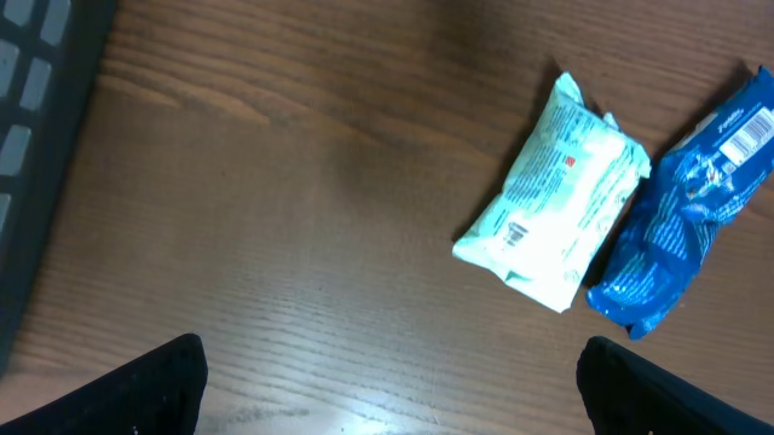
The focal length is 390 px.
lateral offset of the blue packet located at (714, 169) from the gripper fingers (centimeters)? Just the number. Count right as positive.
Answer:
20.3
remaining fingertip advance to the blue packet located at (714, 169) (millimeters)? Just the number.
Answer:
161
